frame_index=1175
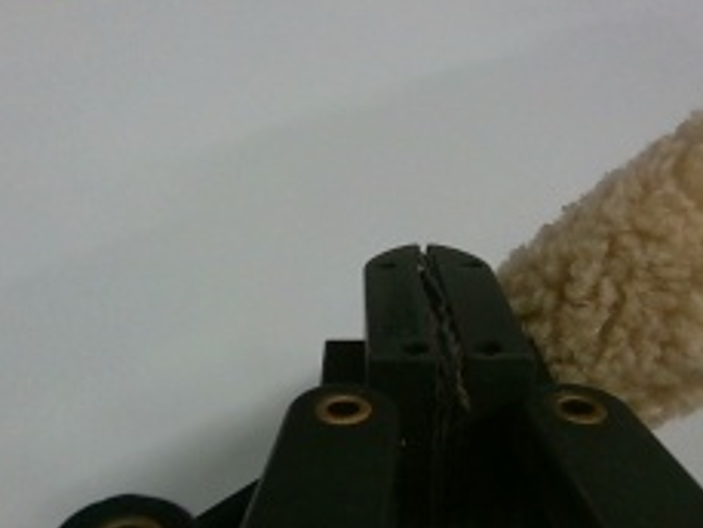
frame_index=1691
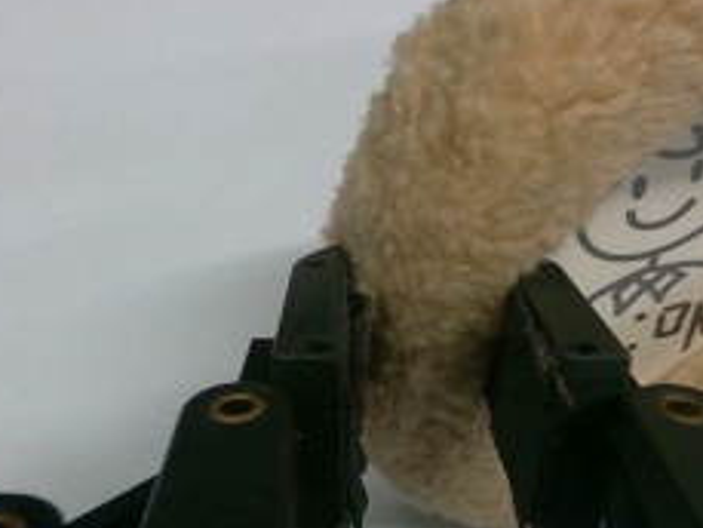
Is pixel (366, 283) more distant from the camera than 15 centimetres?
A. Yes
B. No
B

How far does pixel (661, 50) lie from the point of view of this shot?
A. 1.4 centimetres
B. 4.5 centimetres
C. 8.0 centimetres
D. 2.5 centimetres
C

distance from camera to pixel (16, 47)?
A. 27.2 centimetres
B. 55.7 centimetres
A

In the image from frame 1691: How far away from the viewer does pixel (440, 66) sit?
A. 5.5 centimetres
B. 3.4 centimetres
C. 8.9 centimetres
C

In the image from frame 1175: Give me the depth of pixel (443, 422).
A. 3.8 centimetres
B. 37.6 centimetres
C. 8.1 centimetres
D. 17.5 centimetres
C

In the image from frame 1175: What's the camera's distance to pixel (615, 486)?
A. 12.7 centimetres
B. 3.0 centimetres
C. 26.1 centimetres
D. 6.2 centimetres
D

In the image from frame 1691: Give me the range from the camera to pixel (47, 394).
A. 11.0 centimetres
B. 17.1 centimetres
B

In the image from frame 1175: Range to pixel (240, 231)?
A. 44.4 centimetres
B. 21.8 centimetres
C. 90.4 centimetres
B

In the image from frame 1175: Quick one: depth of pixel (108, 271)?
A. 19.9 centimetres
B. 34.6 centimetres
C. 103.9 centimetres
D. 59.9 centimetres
A

